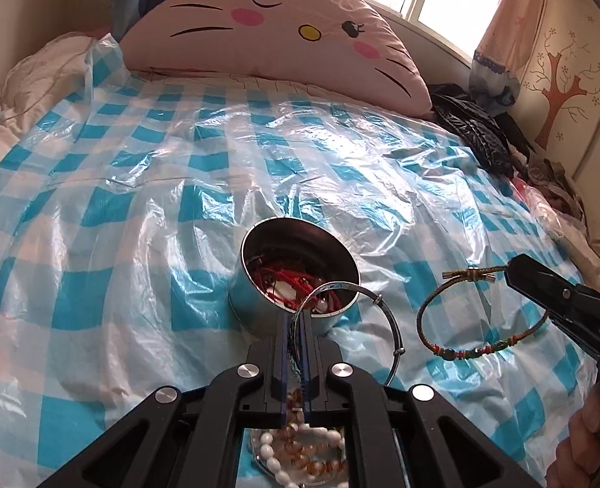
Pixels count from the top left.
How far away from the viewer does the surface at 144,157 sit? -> About 30.8 cm
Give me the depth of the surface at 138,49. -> About 49.6 cm
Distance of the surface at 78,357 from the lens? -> About 12.4 cm
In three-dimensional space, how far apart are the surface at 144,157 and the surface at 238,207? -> About 17.4 cm
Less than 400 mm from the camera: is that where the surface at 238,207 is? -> Yes
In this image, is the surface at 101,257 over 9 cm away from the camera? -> Yes
